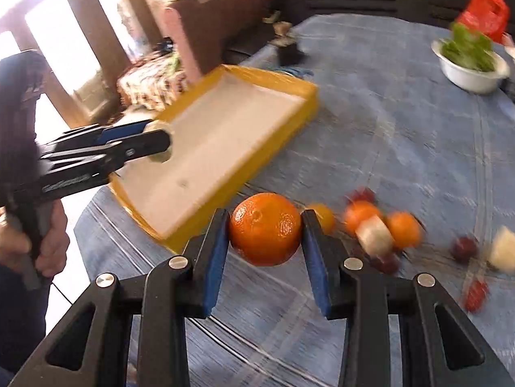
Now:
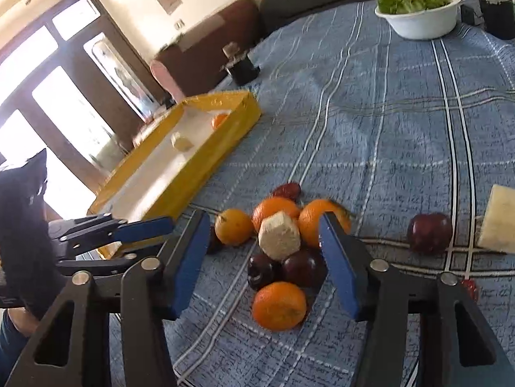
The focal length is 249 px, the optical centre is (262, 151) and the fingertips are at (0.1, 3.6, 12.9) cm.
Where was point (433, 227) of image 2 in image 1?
[472, 247]
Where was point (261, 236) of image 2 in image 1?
[364, 234]
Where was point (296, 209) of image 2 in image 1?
[381, 215]
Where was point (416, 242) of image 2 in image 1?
[460, 254]
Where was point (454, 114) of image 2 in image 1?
[483, 166]
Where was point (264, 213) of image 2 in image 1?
[362, 214]
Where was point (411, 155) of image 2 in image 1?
[453, 190]
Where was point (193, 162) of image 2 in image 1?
[263, 143]
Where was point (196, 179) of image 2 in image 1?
[261, 160]
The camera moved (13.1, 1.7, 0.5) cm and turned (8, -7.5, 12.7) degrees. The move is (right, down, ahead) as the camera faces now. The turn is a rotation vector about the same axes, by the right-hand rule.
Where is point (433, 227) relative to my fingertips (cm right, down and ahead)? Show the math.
In image 1: (472, 247)
Lens distortion: too large to triangulate
Depth by eye: about 11.4 cm
Right of the camera: about 9.9 cm
Down from the camera: about 4.4 cm
Offset = (right, down, depth) - fingertips = (9.9, 4.4, 11.4) - (0.1, 3.6, 12.9) = (9.8, 0.8, -1.5) cm
Between the fingers? no
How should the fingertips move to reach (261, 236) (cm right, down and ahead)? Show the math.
In image 1: (364, 234)
Lens distortion: too large to triangulate
Depth by eye: about 16.4 cm
Right of the camera: about -0.1 cm
Down from the camera: about 5.8 cm
Offset = (right, down, depth) - fingertips = (-0.1, 5.8, 16.4) - (0.1, 3.6, 12.9) = (-0.2, 2.2, 3.5) cm
Between the fingers? no
